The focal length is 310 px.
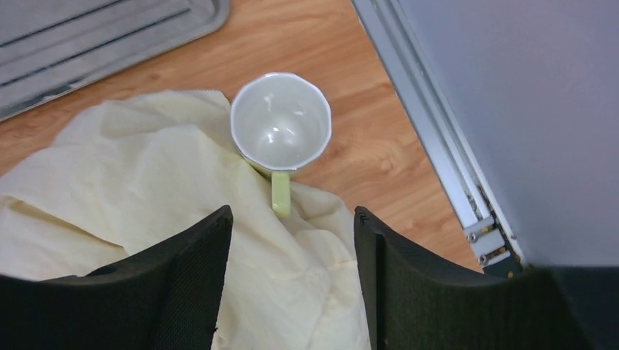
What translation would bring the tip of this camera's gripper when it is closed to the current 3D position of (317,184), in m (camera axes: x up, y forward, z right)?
(0.007, 0.216, 0.018)

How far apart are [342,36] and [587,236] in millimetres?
352

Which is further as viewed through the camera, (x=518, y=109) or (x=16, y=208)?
(x=518, y=109)

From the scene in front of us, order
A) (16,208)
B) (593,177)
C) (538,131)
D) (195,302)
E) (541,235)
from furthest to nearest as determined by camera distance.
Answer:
(541,235) > (538,131) > (593,177) > (16,208) > (195,302)

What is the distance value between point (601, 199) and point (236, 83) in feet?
1.297

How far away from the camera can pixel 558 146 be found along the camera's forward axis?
314 mm

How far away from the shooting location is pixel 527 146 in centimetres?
34.9

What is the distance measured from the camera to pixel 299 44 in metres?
0.387

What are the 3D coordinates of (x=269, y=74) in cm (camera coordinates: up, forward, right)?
(8.1, 25.8, -3.0)

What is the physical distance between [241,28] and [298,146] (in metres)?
0.166

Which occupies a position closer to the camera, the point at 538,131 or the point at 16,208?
the point at 16,208

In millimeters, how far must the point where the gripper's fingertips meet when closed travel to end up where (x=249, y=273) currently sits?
123

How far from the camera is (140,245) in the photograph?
24.8cm

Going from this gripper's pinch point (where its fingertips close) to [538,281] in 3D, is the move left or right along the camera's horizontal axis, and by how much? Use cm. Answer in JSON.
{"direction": "right", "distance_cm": 3.4}

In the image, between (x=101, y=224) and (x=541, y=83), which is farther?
(x=541, y=83)

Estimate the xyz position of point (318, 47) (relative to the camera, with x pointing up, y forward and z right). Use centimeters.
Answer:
(15.7, 38.9, 1.5)

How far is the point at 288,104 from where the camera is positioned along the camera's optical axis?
31.4 centimetres

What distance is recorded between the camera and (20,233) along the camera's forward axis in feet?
0.798

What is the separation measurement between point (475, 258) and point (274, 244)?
26.1 centimetres

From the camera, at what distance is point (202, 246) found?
0.106 meters

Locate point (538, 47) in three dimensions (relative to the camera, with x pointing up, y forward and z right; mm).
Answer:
(119, 292, 218)

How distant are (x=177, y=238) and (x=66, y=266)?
213mm

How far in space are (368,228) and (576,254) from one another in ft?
1.209

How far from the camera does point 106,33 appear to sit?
0.364 meters

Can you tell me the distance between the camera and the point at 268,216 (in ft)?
0.835

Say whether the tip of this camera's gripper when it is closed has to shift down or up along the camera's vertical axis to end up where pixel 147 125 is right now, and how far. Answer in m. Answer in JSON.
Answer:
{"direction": "up", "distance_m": 0.067}

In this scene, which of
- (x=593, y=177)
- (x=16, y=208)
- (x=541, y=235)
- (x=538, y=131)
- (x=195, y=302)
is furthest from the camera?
(x=541, y=235)
